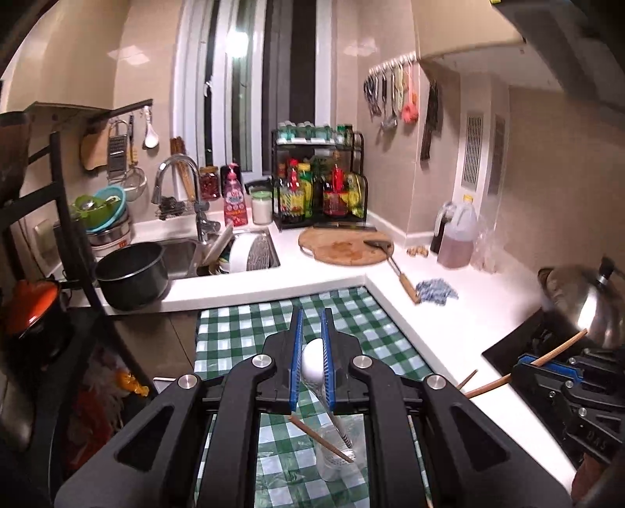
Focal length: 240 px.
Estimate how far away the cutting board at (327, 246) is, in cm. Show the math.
Actual size: about 28.4 cm
Endpoints: (299, 244), (380, 250)
Size in pixels = sqrt((380 - 299)^2 + (250 - 244)^2) = 81 px
Depth = focal length * actual size / size in pixels = 240 * 28.4 / 81 = 84.1 cm
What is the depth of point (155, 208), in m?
0.95
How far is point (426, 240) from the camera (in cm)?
85.0
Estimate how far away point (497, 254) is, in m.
0.66
